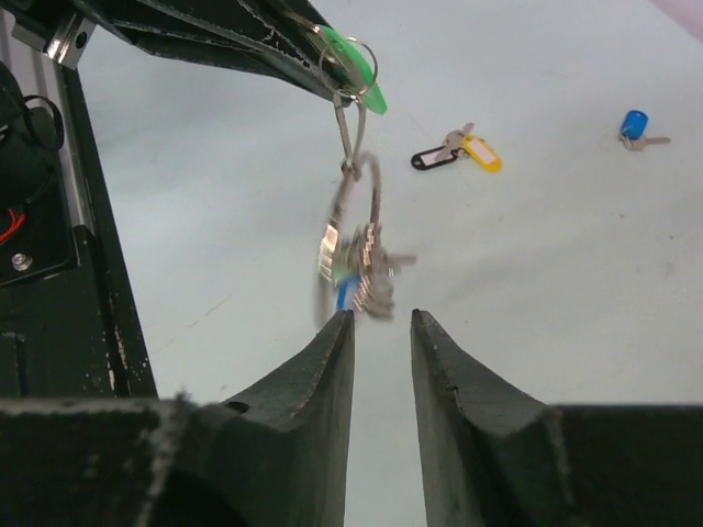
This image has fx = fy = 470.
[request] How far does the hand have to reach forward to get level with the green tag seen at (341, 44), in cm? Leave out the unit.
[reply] 6.0
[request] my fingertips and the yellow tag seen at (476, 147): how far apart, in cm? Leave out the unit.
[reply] 36.0
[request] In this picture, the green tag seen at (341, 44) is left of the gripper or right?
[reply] left
